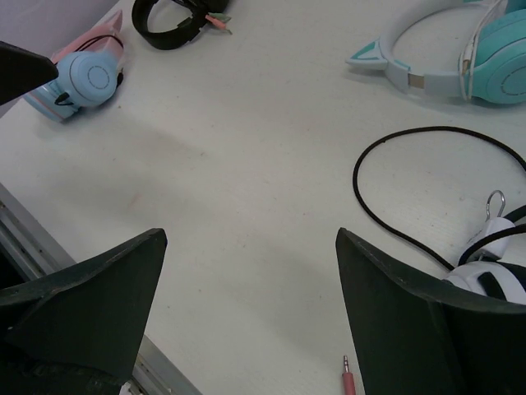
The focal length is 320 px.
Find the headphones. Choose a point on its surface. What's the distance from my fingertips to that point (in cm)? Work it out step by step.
Where the fingertips would meet: pixel (249, 238), depth: about 14.9 cm
Headphones: pixel (88, 80), depth: about 47.2 cm
Forward = object depth - fingertip depth = 47.2 - 14.9 = 32.3 cm
Right of the fingertips: about -25.3 cm
Down from the fingertips: about -19.7 cm
Distance = sqrt(forward^2 + right^2 + down^2) = sqrt(32.3^2 + (-25.3)^2 + (-19.7)^2) = 45.5 cm
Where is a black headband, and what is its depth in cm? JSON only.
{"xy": [167, 40], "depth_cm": 52.0}
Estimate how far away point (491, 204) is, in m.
0.294
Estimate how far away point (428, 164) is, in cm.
32.9
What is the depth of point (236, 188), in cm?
38.2
